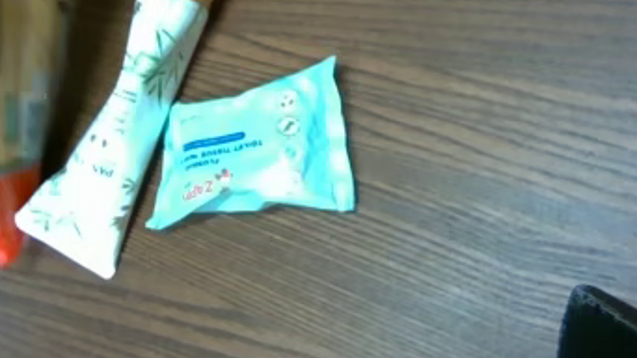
How far must the fingertips go to be at the teal pouch in cm? Round it.
=> 25 cm.
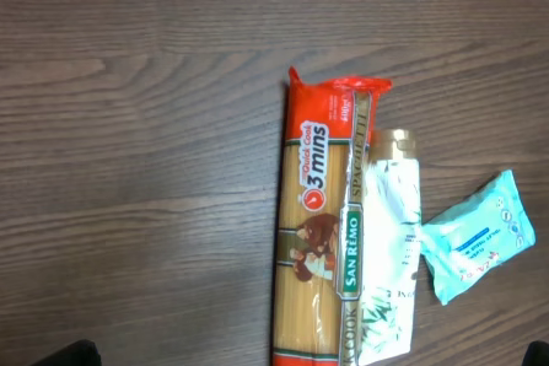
How far must the fingertips go to be at the mint-green packet at (480, 232) in cm? Round it.
=> 34 cm.
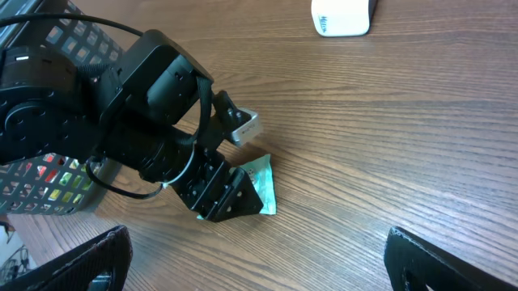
How far must the fingertips go to be at the teal pouch in cm? Round it.
=> 31 cm.
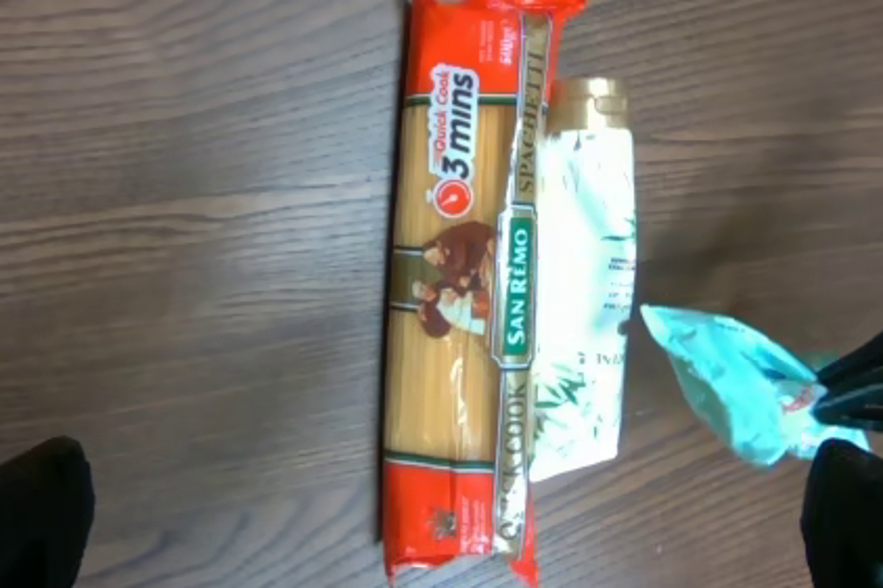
How far must the fingertips go to be at the spaghetti packet at (486, 36) in cm? Round it.
=> 27 cm.
